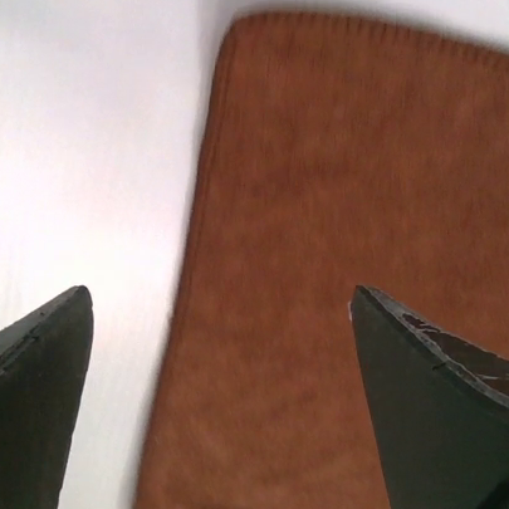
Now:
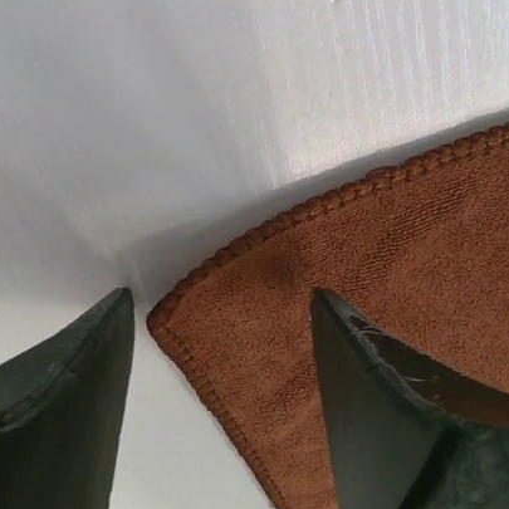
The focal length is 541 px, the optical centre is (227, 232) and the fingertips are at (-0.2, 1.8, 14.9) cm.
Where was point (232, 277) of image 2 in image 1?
[294, 45]
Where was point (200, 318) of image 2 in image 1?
[252, 66]
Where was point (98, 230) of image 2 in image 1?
out of view
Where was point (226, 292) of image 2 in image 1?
[282, 56]
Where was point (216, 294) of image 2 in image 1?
[274, 51]
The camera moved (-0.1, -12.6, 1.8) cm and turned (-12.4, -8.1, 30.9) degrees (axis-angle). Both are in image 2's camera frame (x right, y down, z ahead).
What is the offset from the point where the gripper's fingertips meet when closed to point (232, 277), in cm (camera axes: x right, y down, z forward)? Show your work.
Same point in image 1: (294, 45)
Lens distortion: small
Corrected for the turn = (294, 45) rotated by (12.4, 8.1, -30.9) degrees = (228, -129)
Shift in y = -129 - 277 = -406 px
Pixels from centre = -129 - 232 = -361 px
Depth = (focal length · move down - pixels from centre · move ahead) / shift = (541 · (-12.6) - (-361) · 1.8) / (-406) = (-6816.6 - (-649.8)) / (-406) = -6166.8 / (-406) = 15.2 cm
Right of the camera = (x - centre x) · depth / focal length = (232 - 227) · 15.2 / 541 = 0.1 cm
Down from the camera = (y - centre y) · depth / focal length = (277 - 232) · 15.2 / 541 = 1.3 cm
Offset = (right, down, depth) - fingertips = (0.1, 1.3, 15.2) - (-0.2, 1.8, 14.9) = (0.3, -0.5, 0.3) cm
Between the fingers? maybe
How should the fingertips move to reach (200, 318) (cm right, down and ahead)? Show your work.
Same point in image 1: (252, 66)
Lens distortion: small
Corrected for the turn = (252, 66) rotated by (12.4, 8.1, -30.9) degrees = (200, -78)
Shift in y = -78 - 318 = -396 px
Pixels from centre = -78 - 232 = -310 px
Depth = (focal length · move down - pixels from centre · move ahead) / shift = (541 · (-12.6) - (-310) · 1.8) / (-396) = (-6816.6 - (-558)) / (-396) = -6258.6 / (-396) = 15.8 cm
Right of the camera = (x - centre x) · depth / focal length = (200 - 227) · 15.8 / 541 = -0.8 cm
Down from the camera = (y - centre y) · depth / focal length = (318 - 232) · 15.8 / 541 = 2.5 cm
Offset = (right, down, depth) - fingertips = (-0.8, 2.5, 15.8) - (-0.2, 1.8, 14.9) = (-0.6, 0.7, 0.9) cm
Between the fingers? maybe
